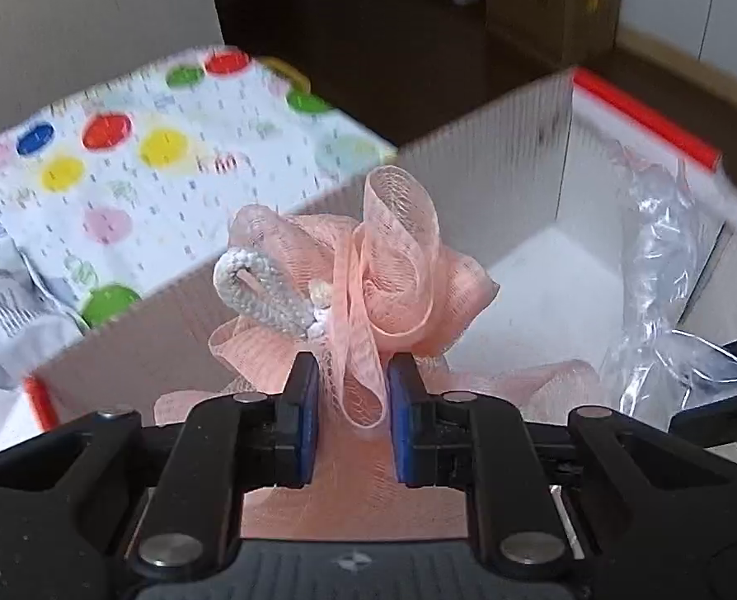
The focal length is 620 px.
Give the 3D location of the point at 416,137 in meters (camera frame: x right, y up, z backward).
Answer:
(0.130, 0.430, -1.604)

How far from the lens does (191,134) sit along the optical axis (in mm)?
450

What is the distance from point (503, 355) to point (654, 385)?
13.0cm

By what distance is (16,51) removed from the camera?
1.001 m

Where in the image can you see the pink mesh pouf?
(359,281)

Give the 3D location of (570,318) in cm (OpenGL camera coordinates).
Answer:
(10.8, -1.1, -32.1)

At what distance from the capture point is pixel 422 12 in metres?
2.058

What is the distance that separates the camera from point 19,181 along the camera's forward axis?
43.3cm

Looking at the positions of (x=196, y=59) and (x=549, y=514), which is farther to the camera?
(x=196, y=59)

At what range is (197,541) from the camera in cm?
6.4

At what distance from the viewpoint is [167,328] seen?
0.737 feet

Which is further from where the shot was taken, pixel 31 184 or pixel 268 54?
pixel 268 54

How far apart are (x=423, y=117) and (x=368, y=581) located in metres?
1.695

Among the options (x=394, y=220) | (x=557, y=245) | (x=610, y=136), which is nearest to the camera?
(x=394, y=220)

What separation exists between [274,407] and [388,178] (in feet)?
0.236

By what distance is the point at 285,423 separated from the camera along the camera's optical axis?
108 mm

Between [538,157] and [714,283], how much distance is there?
0.369 ft

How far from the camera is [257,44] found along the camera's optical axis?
78.67 inches
